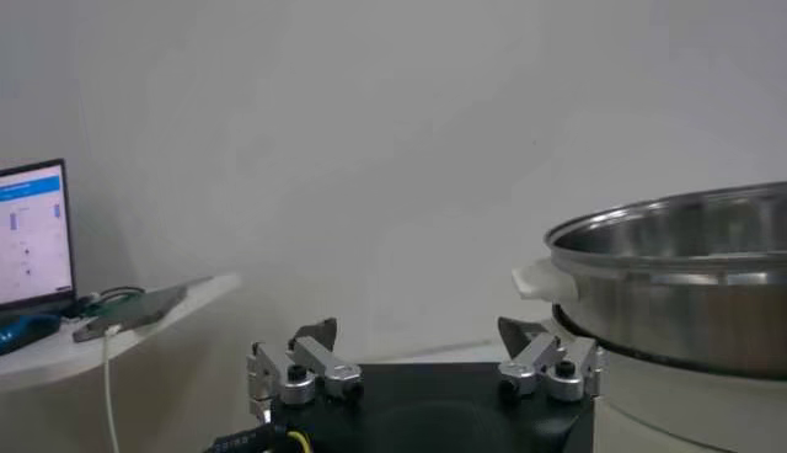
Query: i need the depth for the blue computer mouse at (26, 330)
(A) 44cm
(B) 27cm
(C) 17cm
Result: (A)
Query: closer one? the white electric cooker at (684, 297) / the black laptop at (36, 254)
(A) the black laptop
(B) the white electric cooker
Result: (B)
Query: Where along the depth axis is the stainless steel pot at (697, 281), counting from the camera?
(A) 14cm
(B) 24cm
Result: (B)
